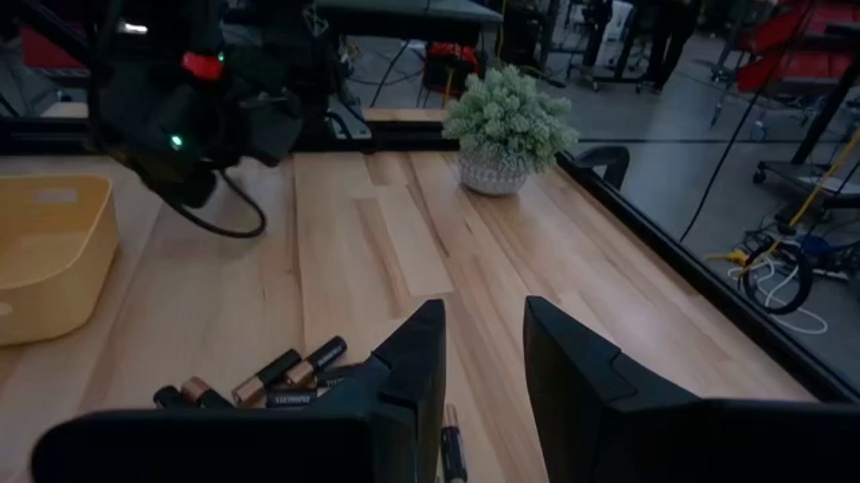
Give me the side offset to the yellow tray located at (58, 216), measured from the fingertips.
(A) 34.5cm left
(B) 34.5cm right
A

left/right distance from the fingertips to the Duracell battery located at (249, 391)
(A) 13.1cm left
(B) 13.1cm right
A

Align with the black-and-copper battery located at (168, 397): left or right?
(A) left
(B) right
A

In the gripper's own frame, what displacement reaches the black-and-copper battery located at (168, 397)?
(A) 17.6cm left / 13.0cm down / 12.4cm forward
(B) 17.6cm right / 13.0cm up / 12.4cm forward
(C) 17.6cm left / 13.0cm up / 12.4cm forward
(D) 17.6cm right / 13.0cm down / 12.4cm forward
A

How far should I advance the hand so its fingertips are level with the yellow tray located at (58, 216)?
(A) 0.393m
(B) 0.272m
B

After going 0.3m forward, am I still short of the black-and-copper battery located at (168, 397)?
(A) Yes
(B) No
B

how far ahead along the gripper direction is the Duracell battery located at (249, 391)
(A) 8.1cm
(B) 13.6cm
B

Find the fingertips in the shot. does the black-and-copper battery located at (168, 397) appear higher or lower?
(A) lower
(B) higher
A

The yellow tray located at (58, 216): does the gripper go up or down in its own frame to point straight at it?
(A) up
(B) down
B

